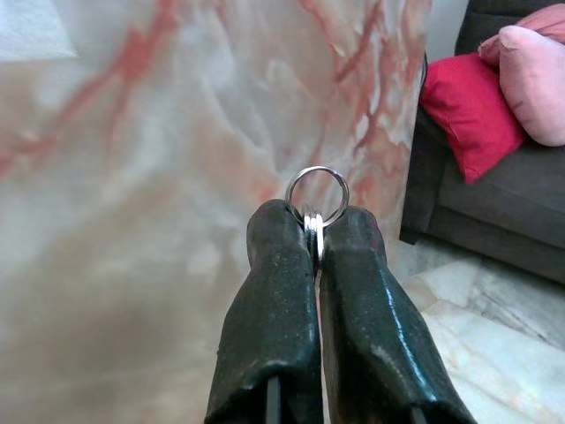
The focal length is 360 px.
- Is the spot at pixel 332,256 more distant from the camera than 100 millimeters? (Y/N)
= N
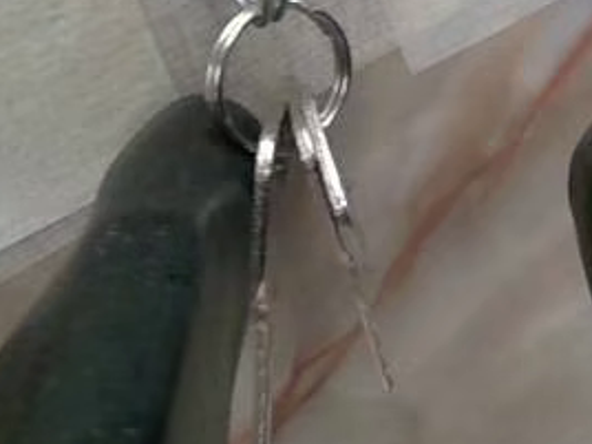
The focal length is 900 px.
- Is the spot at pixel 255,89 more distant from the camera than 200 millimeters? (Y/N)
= N
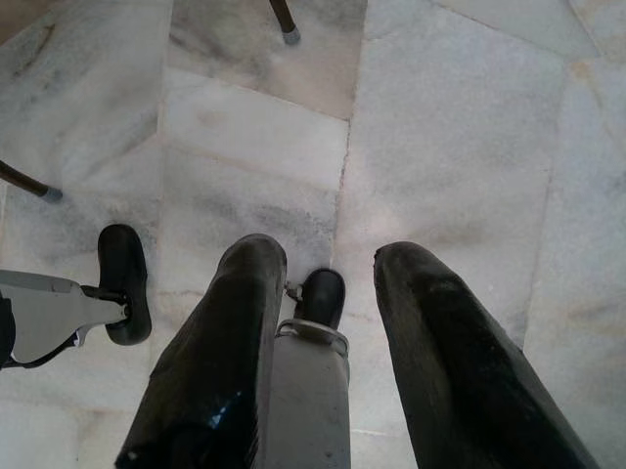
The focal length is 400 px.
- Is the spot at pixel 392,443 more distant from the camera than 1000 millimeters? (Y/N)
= N
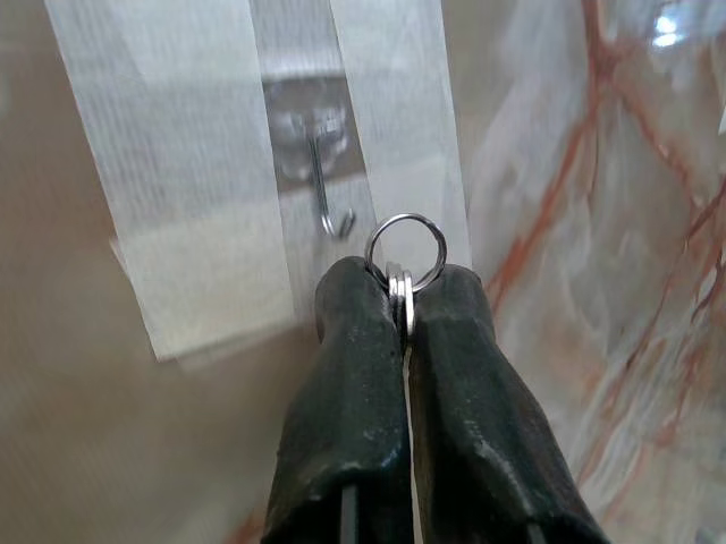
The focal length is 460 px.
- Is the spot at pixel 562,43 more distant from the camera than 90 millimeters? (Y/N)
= Y
